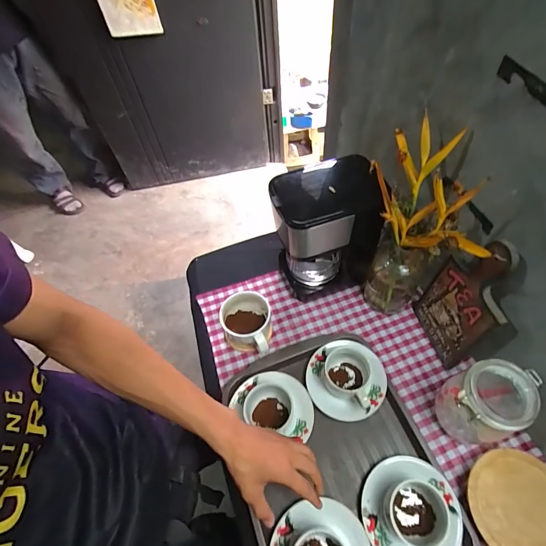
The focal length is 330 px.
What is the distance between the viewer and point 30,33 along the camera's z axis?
3.813ft

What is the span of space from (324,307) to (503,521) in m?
0.448

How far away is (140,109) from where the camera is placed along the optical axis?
1.378 meters

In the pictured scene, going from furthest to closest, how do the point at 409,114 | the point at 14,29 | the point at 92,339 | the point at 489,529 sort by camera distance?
1. the point at 14,29
2. the point at 409,114
3. the point at 489,529
4. the point at 92,339

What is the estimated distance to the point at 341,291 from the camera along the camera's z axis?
715 mm

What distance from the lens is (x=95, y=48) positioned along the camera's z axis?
1179mm

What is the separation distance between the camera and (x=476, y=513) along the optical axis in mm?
447

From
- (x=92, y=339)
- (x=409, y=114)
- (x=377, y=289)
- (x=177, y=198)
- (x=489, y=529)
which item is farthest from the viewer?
(x=177, y=198)

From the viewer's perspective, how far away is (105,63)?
1218 millimetres

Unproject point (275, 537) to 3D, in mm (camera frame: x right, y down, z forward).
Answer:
(6, 389, 470)

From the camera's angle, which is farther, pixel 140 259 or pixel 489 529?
pixel 140 259

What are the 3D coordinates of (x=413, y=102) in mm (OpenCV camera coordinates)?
(253, -302, 565)

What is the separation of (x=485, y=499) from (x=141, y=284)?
1.456 metres

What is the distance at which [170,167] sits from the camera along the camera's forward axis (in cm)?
170.7

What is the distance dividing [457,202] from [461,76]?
20.1 cm

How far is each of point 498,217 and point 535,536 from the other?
0.461m

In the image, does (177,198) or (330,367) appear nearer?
(330,367)

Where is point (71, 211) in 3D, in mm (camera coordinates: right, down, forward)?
(-982, -300, 1722)

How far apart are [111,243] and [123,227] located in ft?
0.326

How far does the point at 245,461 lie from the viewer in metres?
0.386

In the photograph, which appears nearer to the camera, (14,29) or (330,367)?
(330,367)

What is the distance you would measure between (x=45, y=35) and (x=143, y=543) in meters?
1.466

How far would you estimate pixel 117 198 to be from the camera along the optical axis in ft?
5.842
